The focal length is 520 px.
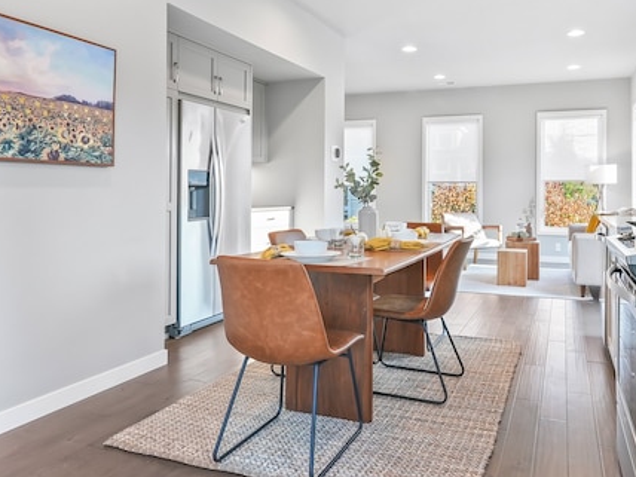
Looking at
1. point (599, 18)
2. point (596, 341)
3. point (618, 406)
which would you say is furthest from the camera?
point (599, 18)

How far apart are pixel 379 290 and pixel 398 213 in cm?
536

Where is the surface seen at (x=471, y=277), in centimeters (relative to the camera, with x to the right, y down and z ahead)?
(199, 49, 657)

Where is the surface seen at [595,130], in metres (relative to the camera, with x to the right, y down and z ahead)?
(4.12, -1.60, 7.22)

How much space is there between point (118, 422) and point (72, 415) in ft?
0.89

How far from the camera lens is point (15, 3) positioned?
2441 millimetres

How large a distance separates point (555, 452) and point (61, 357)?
2.37 meters

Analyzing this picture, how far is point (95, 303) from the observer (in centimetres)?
296

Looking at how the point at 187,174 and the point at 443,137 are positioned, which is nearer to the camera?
the point at 187,174

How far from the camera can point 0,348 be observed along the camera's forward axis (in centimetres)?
253

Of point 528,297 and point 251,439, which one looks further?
point 528,297

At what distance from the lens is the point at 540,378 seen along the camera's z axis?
298 centimetres

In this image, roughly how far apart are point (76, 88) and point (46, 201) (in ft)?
1.93

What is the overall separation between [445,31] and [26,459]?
4890 mm

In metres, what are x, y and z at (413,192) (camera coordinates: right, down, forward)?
(1.62, -0.78, 8.54)

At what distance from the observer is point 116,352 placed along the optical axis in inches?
123

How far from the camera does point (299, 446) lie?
7.46ft

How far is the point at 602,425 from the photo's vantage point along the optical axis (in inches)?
92.5

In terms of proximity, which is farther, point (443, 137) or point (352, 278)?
point (443, 137)

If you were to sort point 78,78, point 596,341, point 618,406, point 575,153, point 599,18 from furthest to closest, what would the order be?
1. point 575,153
2. point 599,18
3. point 596,341
4. point 78,78
5. point 618,406

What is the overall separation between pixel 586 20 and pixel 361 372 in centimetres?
423

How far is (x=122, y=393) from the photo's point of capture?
9.81 feet

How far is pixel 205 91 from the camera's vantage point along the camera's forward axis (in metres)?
4.21
